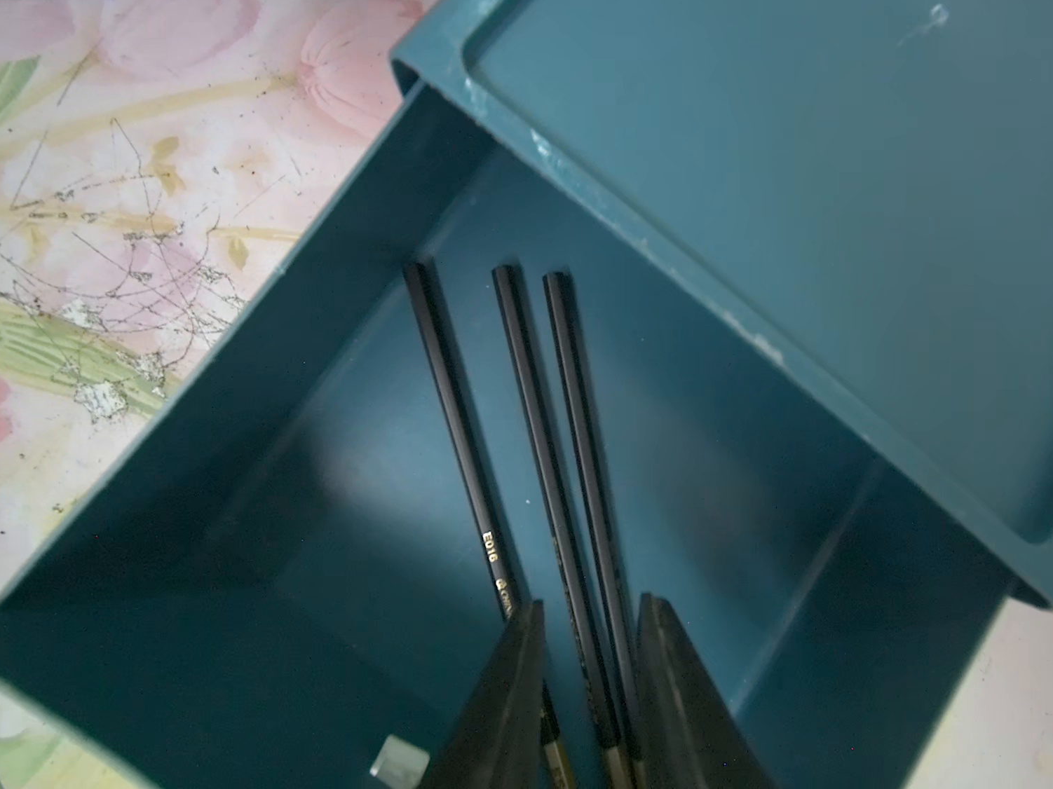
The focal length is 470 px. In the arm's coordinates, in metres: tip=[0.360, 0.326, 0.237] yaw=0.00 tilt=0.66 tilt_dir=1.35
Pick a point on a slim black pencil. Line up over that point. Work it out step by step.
Slim black pencil: pixel (561, 308)
Going straight down, the gripper lands at: (556, 557)
Gap right in the image: about 0.000 m
Gap up in the image: about 0.078 m
Image right, in the arm's axes = (cos(yaw), sin(yaw)) = (cos(0.00), sin(0.00)) = (1.000, 0.000)
Image up, in the arm's axes = (-sin(yaw), cos(yaw)) = (0.000, 1.000)
Move = gap right * image right + gap up * image up = 0.000 * (1.000, 0.000) + 0.078 * (0.000, 1.000) = (0.000, 0.078) m
Goal = tip + move = (0.360, 0.326) + (0.000, 0.078) = (0.360, 0.404) m
Length of the move = sqrt(0.000^2 + 0.078^2) = 0.078 m
Lined up already (within 0.02 m)? 0.078 >= 0.02, so no
